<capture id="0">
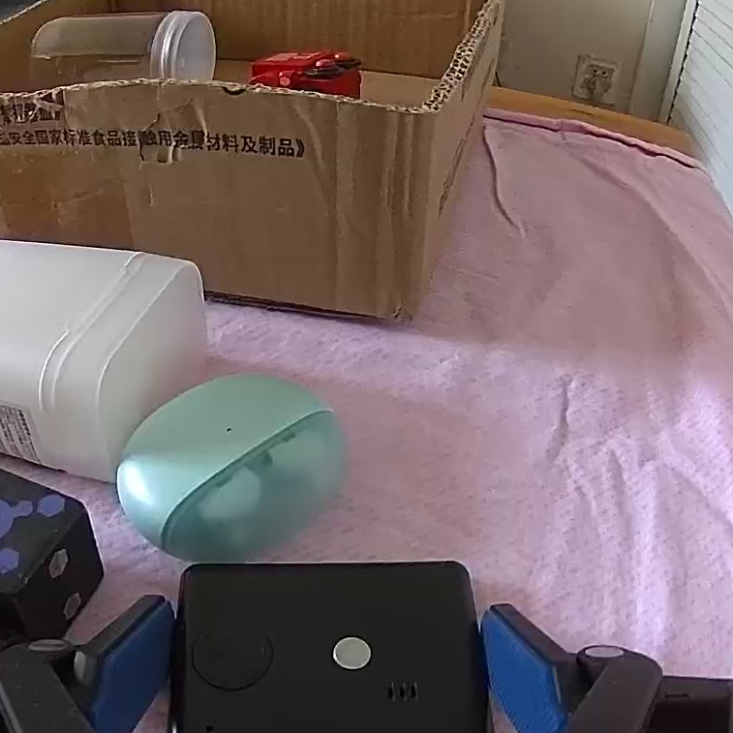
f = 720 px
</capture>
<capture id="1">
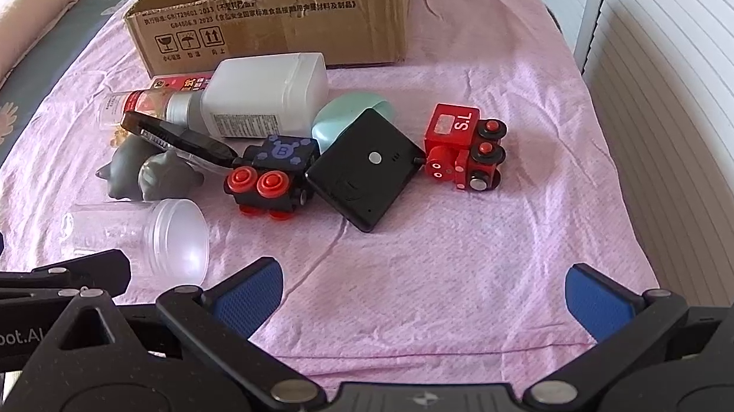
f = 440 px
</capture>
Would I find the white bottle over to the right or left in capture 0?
left
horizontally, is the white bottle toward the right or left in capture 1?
left
